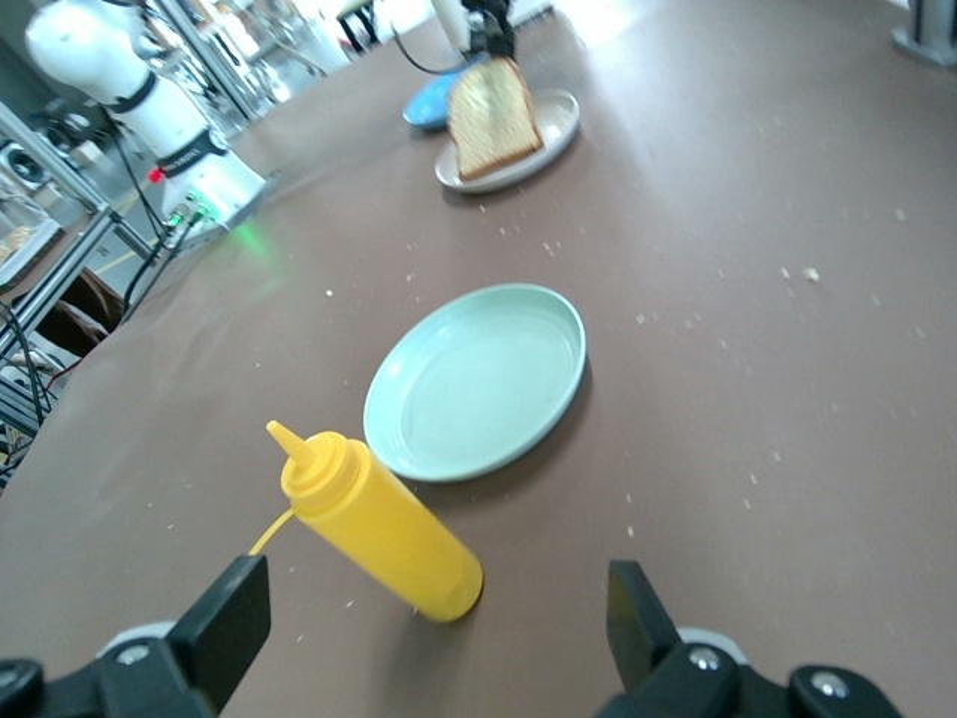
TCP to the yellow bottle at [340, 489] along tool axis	0.107 m.
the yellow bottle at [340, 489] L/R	Left.
